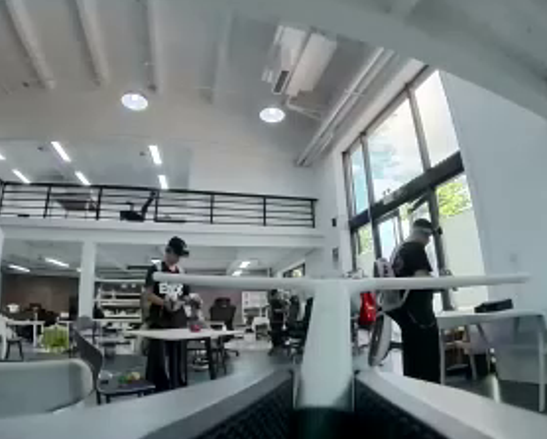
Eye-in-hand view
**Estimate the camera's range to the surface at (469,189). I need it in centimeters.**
~283.7 cm

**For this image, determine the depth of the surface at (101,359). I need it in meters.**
~1.588 m

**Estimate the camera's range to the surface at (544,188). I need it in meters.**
~1.951 m

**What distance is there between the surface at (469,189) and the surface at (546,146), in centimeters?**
~100.8 cm

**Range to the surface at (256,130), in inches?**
~289.9 in

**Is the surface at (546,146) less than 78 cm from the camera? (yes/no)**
no

